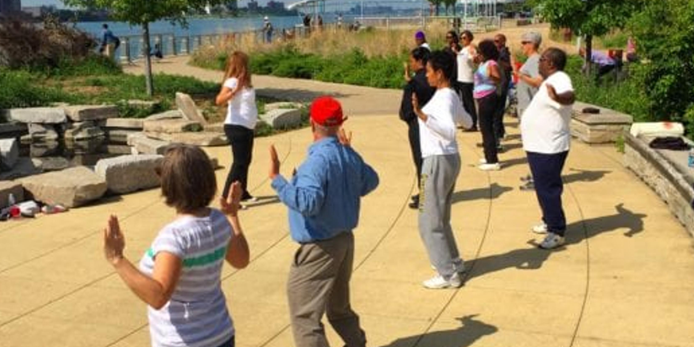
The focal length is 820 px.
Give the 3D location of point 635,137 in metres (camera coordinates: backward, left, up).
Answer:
(-10.29, -3.62, 0.45)

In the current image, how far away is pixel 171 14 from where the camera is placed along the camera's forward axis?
17229 millimetres

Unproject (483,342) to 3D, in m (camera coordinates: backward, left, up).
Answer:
(-5.38, -0.90, -1.11)

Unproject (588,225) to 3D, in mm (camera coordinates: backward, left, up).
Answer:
(-8139, -2400, -513)

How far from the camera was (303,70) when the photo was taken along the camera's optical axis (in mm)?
25895

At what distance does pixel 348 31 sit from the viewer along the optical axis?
3773 centimetres

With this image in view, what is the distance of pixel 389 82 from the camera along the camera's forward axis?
22.8m

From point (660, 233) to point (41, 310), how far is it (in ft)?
18.1

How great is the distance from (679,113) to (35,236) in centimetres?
886

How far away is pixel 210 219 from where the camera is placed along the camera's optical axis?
3.32 meters

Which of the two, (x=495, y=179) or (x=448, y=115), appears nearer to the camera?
(x=448, y=115)

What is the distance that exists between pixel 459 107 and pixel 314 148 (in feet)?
7.51

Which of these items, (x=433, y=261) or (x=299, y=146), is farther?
(x=299, y=146)

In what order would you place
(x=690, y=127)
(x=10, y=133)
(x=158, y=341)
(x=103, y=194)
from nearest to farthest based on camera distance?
1. (x=158, y=341)
2. (x=103, y=194)
3. (x=690, y=127)
4. (x=10, y=133)

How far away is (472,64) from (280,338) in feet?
27.6

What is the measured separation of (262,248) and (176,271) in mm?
4604

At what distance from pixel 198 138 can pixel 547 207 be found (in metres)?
7.03

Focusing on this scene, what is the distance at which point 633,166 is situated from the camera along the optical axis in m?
10.4

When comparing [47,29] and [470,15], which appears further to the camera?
[470,15]

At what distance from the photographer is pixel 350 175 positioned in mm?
4477

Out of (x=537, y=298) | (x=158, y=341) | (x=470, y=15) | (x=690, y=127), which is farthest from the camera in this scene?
(x=470, y=15)

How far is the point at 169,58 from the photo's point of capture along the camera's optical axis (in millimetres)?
35876

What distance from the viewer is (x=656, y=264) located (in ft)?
22.5
